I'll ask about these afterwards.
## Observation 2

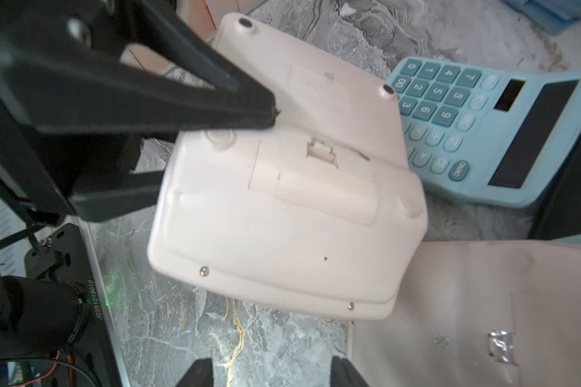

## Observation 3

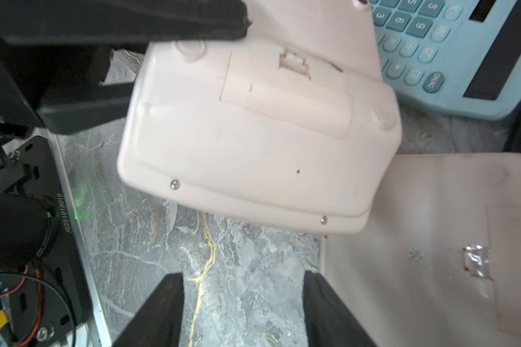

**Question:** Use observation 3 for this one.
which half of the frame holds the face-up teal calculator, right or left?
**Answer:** right

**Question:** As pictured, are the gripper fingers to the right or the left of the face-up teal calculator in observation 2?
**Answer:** left

